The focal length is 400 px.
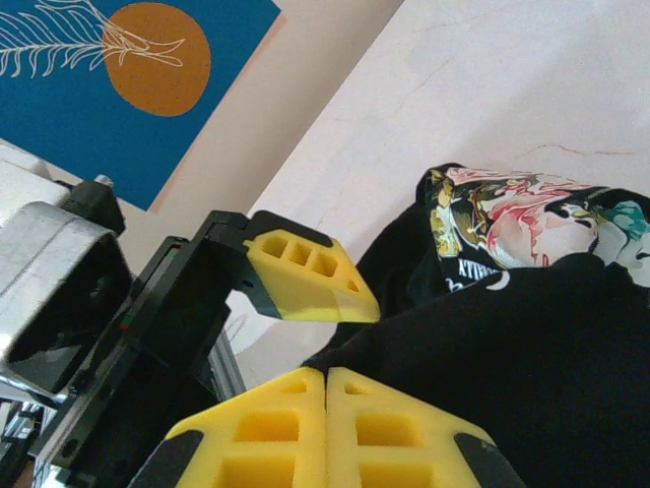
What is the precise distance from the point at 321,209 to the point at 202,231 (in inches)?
14.93

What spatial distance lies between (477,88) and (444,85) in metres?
0.053

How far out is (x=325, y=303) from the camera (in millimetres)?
183

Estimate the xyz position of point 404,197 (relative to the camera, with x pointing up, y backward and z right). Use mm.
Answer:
(52, -449, 92)

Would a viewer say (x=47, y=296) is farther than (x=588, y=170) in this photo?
No

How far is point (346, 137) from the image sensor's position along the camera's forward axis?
589mm

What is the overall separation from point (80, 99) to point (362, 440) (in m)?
0.680

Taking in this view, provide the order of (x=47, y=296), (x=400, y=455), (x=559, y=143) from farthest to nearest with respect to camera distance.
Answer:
1. (x=559, y=143)
2. (x=47, y=296)
3. (x=400, y=455)

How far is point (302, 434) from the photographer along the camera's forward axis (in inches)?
2.51

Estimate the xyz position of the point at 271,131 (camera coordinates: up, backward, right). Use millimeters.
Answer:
(208, -739, -95)

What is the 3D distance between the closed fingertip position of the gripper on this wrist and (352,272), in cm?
8.5

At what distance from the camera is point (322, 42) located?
0.713m

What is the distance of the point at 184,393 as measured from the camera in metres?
0.176

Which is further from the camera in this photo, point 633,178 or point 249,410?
point 633,178

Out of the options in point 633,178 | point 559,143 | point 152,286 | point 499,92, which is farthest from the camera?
point 499,92

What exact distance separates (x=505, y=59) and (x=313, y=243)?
0.381m

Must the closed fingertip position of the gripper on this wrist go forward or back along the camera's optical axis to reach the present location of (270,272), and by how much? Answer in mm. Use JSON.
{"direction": "forward", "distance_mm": 85}

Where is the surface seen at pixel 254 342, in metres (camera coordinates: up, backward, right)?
(-0.129, -0.527, -0.091)

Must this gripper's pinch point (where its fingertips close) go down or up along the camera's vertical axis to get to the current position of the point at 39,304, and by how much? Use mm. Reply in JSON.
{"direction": "up", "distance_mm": 19}

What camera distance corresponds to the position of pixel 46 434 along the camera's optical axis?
13.7 cm

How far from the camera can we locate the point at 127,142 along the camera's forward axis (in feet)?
2.092

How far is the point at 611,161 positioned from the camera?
1.006 feet

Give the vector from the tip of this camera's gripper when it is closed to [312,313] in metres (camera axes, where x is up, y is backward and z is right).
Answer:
(0.000, -0.102, -0.007)

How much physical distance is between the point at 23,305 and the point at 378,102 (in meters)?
0.544

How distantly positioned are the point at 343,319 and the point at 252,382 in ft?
1.142

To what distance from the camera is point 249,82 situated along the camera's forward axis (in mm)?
685

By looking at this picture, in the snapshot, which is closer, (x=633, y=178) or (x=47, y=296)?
(x=47, y=296)
